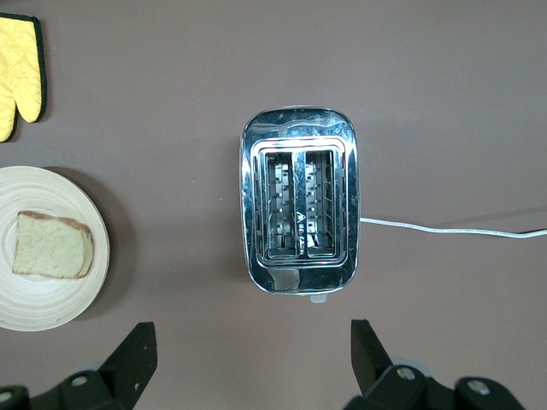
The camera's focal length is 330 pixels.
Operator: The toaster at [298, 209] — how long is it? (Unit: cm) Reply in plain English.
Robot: The overall length of the toaster at [298, 209] works out to 24.8 centimeters.
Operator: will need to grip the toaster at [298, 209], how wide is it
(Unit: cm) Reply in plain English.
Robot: The true width of the toaster at [298, 209] is 15.4 centimeters.
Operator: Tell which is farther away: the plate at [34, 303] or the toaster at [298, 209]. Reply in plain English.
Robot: Of the two, the plate at [34, 303] and the toaster at [298, 209], the farther is the plate.
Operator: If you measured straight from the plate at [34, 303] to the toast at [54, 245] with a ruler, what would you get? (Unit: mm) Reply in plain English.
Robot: The real-world distance between the plate at [34, 303] and the toast at [54, 245] is approximately 119 millimeters.
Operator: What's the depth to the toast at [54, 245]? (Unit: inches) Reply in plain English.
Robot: The depth of the toast at [54, 245] is 24.4 inches.
